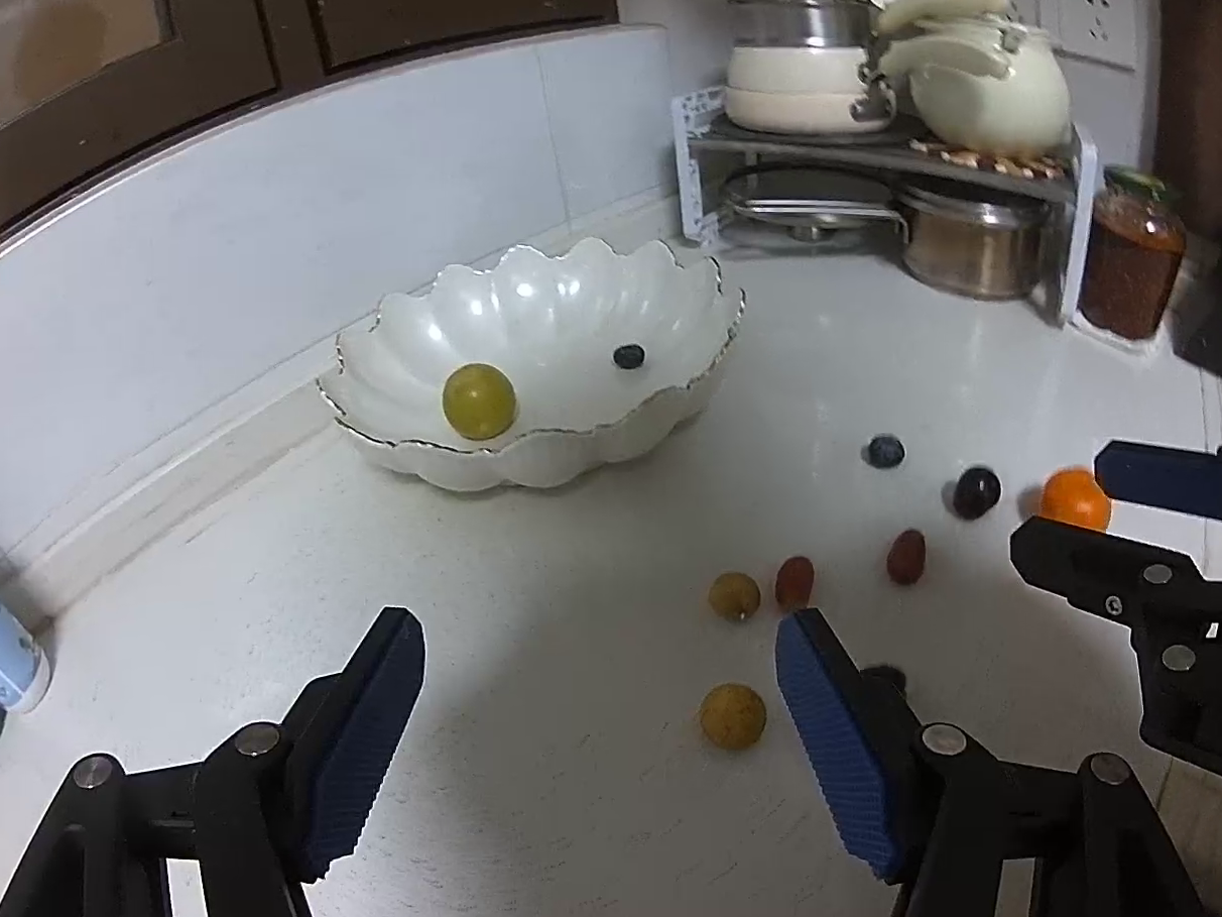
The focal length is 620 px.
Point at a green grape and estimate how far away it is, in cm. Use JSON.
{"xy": [480, 399], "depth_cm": 38.6}
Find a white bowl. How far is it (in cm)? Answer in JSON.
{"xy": [606, 457], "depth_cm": 33.6}
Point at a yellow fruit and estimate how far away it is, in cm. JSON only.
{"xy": [731, 716], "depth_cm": 21.9}
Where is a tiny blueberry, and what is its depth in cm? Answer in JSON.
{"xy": [627, 355], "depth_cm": 44.3}
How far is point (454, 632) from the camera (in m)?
0.30
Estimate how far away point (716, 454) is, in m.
0.37
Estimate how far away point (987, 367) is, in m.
0.41
